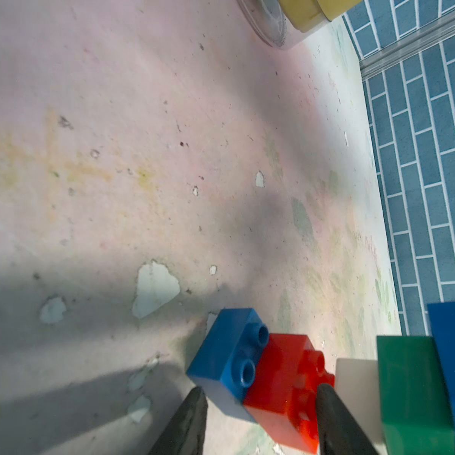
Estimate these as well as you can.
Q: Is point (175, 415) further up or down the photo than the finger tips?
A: down
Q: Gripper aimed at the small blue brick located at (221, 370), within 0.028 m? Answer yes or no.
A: yes
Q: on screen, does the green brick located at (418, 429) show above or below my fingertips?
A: below
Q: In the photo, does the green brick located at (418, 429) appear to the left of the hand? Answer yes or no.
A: no
